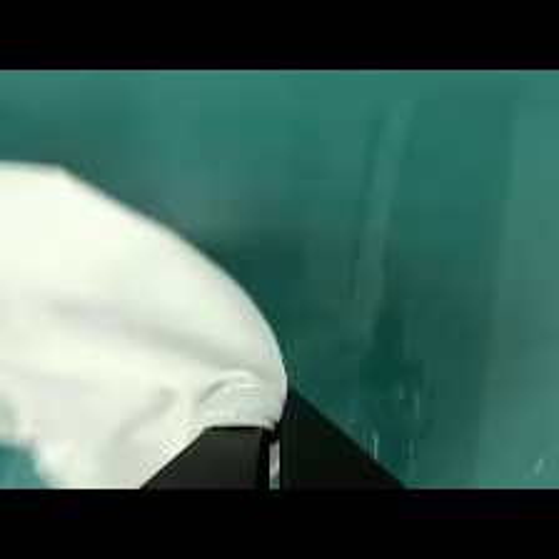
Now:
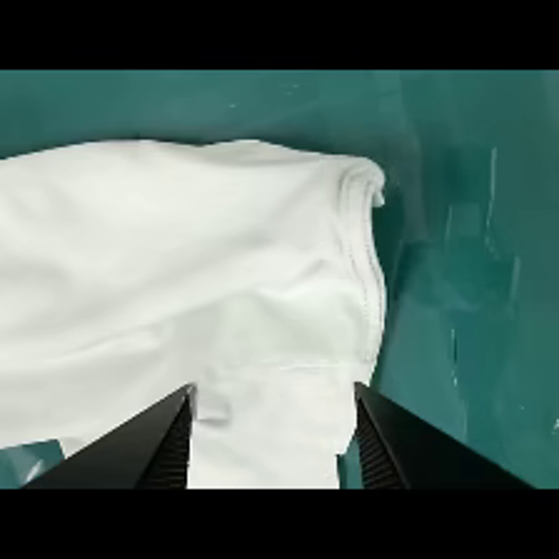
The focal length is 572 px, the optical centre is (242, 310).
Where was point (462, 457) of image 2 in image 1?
on the gripper
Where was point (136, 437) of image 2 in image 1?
on the gripper
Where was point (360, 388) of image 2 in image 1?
on the gripper
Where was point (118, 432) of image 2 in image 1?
on the gripper
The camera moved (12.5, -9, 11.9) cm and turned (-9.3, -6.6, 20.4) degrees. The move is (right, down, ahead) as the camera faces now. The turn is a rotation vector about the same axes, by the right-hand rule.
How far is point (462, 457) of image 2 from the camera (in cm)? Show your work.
In image 1: it moves with the camera, so can't triangulate
Estimated depth ≈ 11.4 cm
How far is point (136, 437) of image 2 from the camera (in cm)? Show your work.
In image 1: it moves with the camera, so can't triangulate
Estimated depth ≈ 12.8 cm
